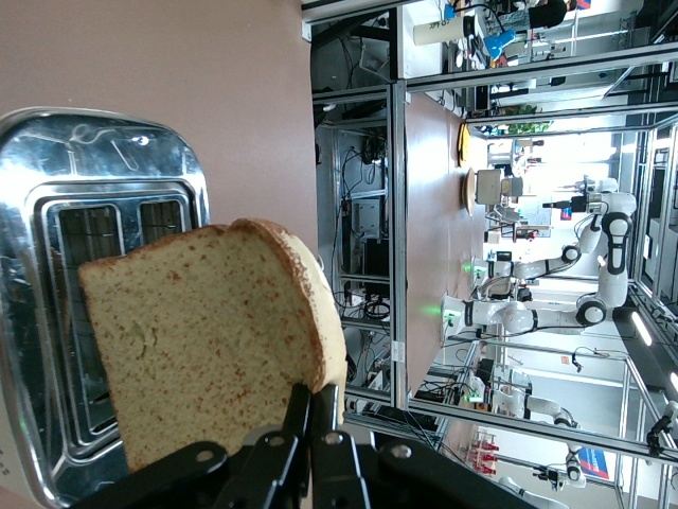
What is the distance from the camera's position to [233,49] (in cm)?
60.7

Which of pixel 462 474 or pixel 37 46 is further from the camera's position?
pixel 37 46

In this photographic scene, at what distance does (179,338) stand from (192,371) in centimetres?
1.7

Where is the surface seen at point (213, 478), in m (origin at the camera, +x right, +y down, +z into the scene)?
(-0.033, 0.058, 0.105)

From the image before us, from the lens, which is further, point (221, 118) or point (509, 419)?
point (509, 419)

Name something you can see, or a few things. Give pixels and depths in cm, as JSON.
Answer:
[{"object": "toaster", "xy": [94, 159], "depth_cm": 24.0}]

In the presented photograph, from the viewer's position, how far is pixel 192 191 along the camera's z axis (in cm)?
31.1

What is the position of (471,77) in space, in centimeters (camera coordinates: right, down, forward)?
(43.7, -59.8, 136.7)

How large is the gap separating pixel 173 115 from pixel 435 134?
1489 millimetres

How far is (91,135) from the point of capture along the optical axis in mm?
239

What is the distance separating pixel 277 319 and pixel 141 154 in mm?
176

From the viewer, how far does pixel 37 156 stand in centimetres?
21.4

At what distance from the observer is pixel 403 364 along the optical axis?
157.3 centimetres

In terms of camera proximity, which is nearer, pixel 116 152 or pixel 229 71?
pixel 116 152

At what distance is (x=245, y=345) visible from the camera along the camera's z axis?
17.3cm

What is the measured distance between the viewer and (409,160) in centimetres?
148.7

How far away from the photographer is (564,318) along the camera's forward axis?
1898mm

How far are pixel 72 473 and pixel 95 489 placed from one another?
0.072 ft
